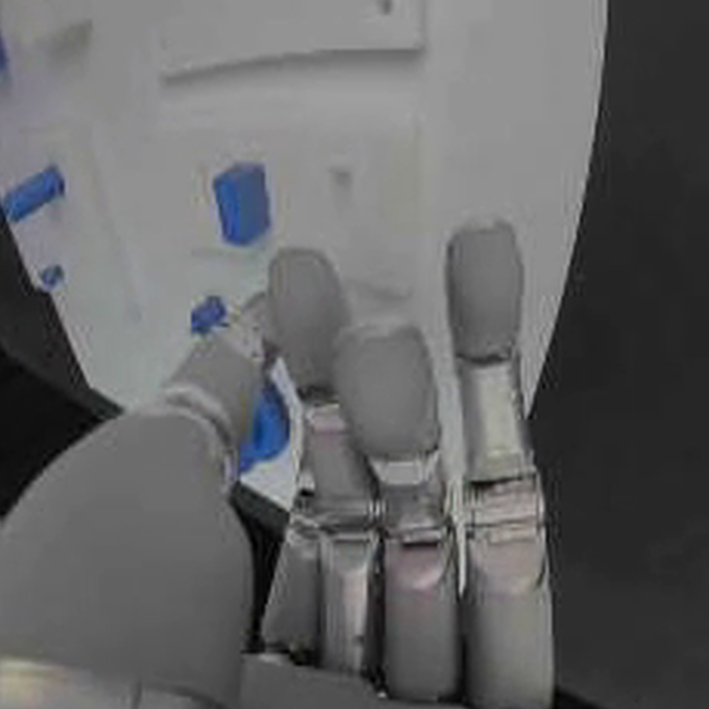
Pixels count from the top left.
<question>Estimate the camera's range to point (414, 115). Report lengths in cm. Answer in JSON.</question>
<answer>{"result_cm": 12.3}</answer>
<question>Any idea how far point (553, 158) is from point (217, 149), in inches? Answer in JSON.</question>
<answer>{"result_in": 4.8}</answer>
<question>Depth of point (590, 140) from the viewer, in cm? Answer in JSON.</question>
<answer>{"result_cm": 10.9}</answer>
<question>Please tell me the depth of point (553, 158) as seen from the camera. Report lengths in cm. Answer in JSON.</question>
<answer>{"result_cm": 11.7}</answer>
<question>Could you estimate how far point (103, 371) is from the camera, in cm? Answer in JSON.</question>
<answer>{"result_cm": 32.3}</answer>
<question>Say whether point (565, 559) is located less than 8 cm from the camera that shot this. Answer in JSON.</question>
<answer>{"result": false}</answer>
